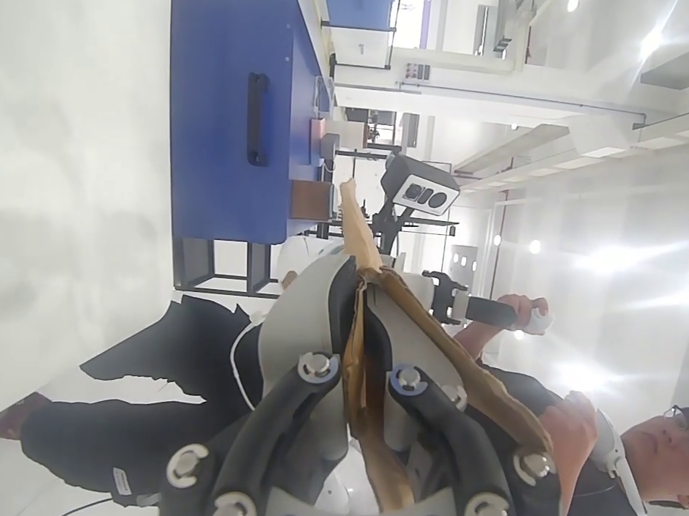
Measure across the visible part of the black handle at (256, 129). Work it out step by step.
Actual size ≈ 14.1 cm
Endpoints: (256, 165), (258, 73)
Size in the image = √((258 - 256)² + (165 - 73)²) = 92 px
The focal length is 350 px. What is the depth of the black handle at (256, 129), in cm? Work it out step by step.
Depth = focal length · actual size / size in the image = 350 · 14.1 / 92 = 53.6 cm
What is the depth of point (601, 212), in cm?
556.6
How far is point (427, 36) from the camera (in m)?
5.81
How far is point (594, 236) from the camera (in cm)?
556.6
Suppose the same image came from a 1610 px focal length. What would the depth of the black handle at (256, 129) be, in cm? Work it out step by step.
Depth = focal length · actual size / size in the image = 1610 · 14.1 / 92 = 246.8 cm
